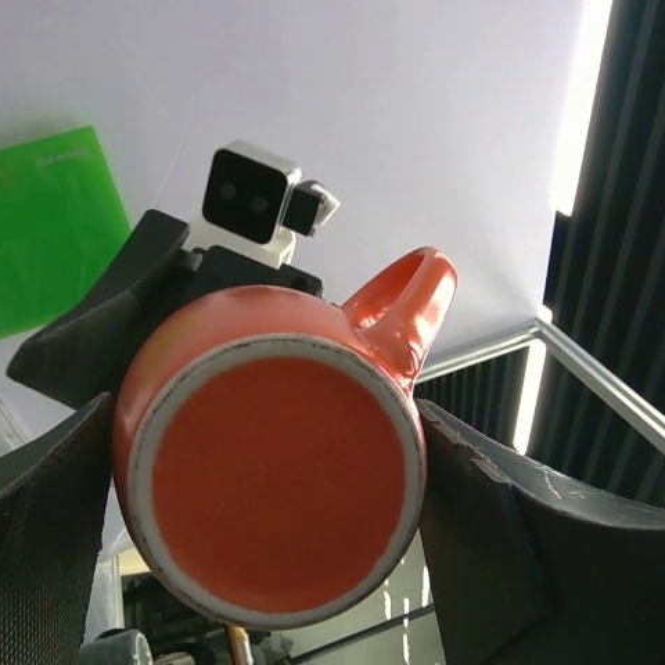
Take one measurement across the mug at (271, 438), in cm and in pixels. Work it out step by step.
Physical size ≈ 7.0 cm
Opposite edges: (243, 625), (294, 291)
Size in pixels = sqrt((294 - 243)^2 + (625 - 291)^2) = 338 px
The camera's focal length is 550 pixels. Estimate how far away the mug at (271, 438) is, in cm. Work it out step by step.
Distance = focal length * physical size / size in pixels = 550 * 7.0 / 338 = 11.4 cm
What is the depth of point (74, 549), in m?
0.10
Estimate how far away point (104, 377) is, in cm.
22.4
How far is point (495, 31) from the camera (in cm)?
67.5
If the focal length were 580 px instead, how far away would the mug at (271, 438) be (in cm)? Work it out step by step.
Distance = focal length * physical size / size in pixels = 580 * 7.0 / 338 = 12.0 cm
